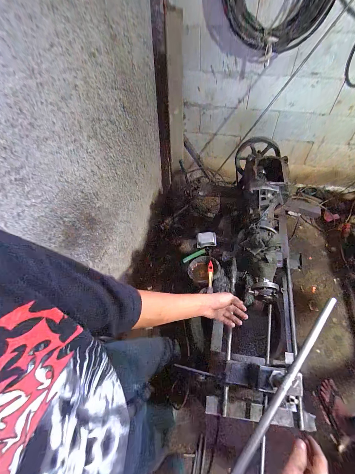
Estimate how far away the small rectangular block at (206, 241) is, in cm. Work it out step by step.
Opposite edges: (196, 240), (216, 240)
Actual size ≈ 9.2 cm
Size in pixels = 216 - 196 = 20 px
Focal length ≈ 200 px
Distance from the camera = focal length · actual size / size in pixels = 200 · 9.2 / 20 = 92.0 cm
